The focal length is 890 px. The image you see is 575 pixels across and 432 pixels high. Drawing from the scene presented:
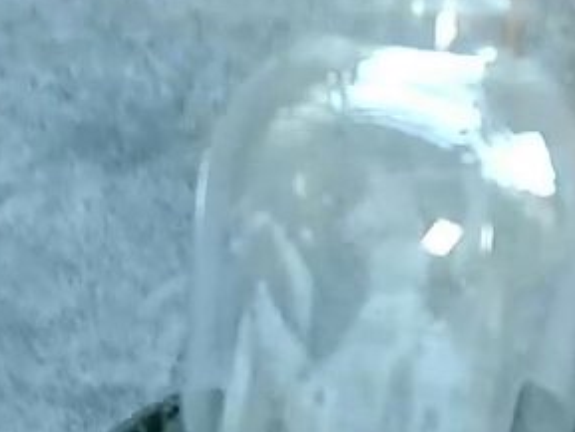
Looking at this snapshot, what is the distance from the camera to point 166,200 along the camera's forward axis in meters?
0.222

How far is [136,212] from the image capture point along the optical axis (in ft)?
0.727

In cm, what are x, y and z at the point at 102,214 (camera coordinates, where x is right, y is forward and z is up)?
(-4.5, 22.2, 0.0)

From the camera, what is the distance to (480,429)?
0.413ft

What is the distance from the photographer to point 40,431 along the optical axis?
0.658 feet

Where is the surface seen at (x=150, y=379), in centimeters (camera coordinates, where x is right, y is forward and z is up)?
(-3.1, 20.4, -3.7)

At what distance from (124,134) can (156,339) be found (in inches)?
2.18

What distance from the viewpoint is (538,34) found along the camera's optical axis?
23.7cm

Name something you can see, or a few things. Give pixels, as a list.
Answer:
- clear bottle [383,263]

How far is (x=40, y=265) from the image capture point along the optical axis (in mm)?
217

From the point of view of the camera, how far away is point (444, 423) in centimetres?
12.6

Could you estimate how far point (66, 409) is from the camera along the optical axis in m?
0.202
